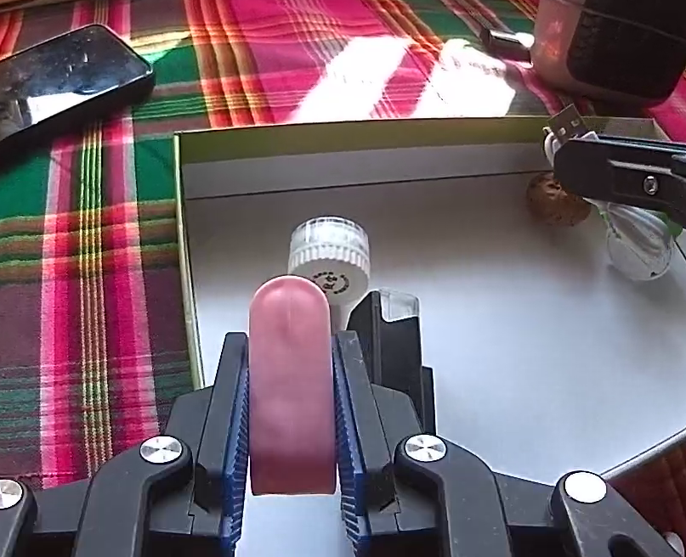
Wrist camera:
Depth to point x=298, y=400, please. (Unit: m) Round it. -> 0.10 metres
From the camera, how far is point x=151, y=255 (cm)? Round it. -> 18 centimetres
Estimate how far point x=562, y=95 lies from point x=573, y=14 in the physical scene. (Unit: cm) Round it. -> 6 centimetres
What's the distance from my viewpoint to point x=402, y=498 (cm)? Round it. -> 8 centimetres
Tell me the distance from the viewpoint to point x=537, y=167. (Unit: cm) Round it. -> 24 centimetres
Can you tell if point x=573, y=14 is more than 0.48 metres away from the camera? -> No
